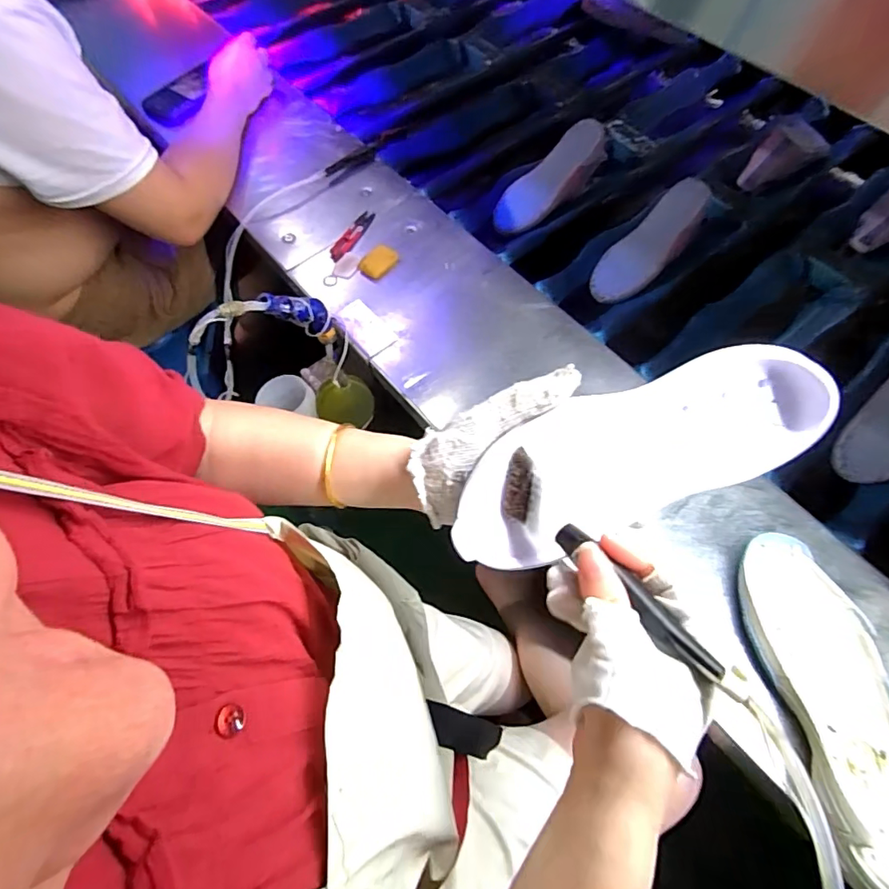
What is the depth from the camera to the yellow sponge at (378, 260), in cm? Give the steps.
Edges: (363, 276), (393, 248)
Physical span parallel to the image plane ~ 5.4 cm
Apparent span = sqrt((393 - 363)**2 + (276 - 248)**2) = 41 px
Focal length ~ 520 px
Depth = focal length * physical span / apparent span = 520 * 5.4 / 41 = 68.5 cm
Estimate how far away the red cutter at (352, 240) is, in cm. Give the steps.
Edges: (374, 213), (331, 259)
Physical span parallel to the image plane ~ 8.9 cm
Apparent span = sqrt((374 - 331)**2 + (259 - 213)**2) = 63 px
Depth = focal length * physical span / apparent span = 520 * 8.9 / 63 = 73.5 cm
